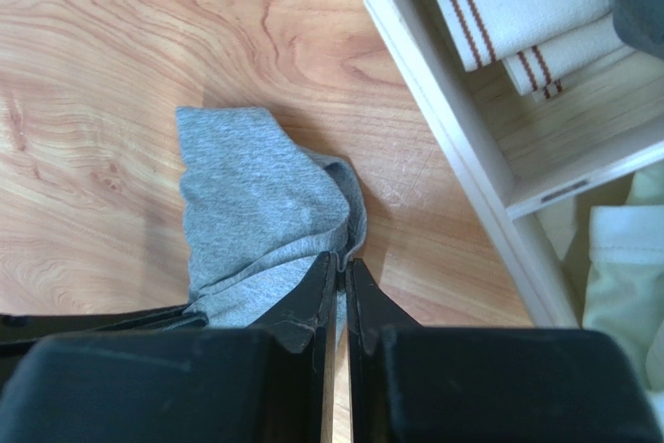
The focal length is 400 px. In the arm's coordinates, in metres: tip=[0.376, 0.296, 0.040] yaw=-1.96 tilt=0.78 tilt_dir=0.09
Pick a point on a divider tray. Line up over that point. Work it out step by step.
Divider tray: at (451, 129)
Spot straight below the gripper: (366, 250)
Error right in the image ≈ 0.043 m
Error up in the image ≈ 0.049 m
Image right, in the arm's axes = (cos(yaw), sin(yaw)) = (cos(-1.96), sin(-1.96)) = (-0.379, -0.925)
Image up, in the arm's axes = (-sin(yaw), cos(yaw)) = (0.925, -0.379)
Move = error right · image right + error up · image up = 0.043 · (-0.379, -0.925) + 0.049 · (0.925, -0.379) = (0.029, -0.058) m
New position = tip + move = (0.376, 0.296) + (0.029, -0.058) = (0.405, 0.238) m
Distance to move = √(0.029² + (-0.058)²) = 0.065 m
Lined up already (within 0.02 m)? 0.065 ≥ 0.02, so no
